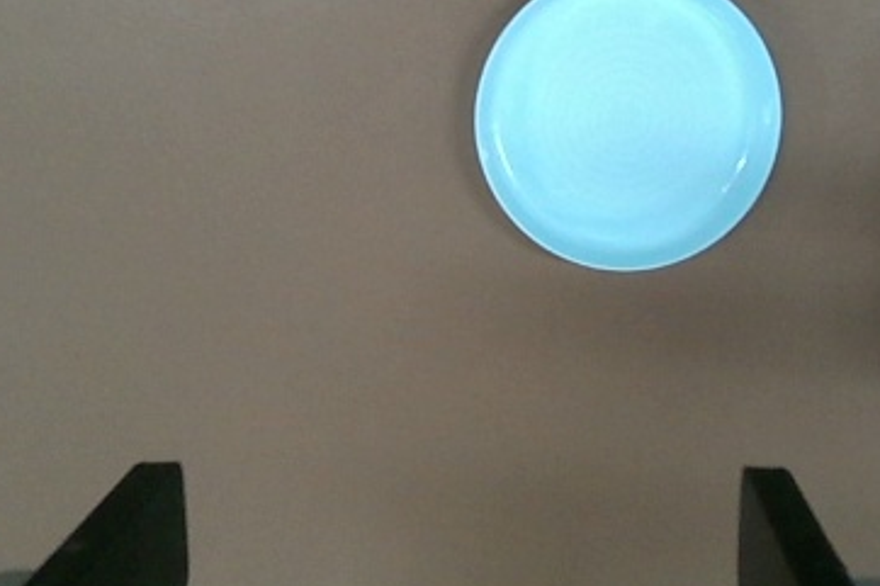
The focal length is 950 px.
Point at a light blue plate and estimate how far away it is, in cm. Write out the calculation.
Pixel: (628, 103)
Edges: (521, 10), (736, 225)
Apparent span = √((736 − 521)² + (225 − 10)²) = 304 px
Real span ≈ 18.8 cm
Depth = focal length × real span ÷ apparent span = 950 × 18.8 ÷ 304 = 58.8 cm
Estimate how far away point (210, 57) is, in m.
0.57
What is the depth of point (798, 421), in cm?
62.3
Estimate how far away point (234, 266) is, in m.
0.59
